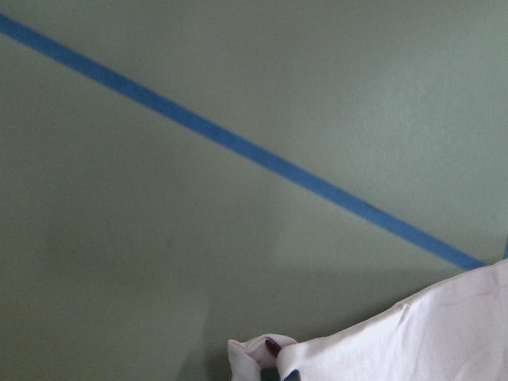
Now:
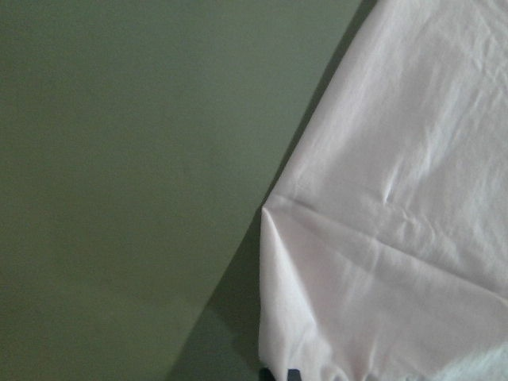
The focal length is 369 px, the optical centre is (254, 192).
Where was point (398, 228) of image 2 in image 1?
out of view
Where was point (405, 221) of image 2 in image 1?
out of view
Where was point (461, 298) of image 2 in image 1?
out of view
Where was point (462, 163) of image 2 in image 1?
out of view
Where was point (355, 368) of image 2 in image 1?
out of view
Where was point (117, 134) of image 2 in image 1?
out of view
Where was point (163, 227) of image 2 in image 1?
out of view
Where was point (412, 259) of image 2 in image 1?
out of view
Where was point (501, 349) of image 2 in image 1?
out of view
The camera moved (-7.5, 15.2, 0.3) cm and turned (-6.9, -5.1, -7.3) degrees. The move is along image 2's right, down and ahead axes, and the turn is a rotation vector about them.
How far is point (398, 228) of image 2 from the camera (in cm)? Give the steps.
Match in image 1: out of view, so can't triangulate
Estimated depth ~ 19.8 cm
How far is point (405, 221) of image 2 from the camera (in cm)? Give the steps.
Match in image 1: out of view, so can't triangulate
Estimated depth ~ 19.9 cm
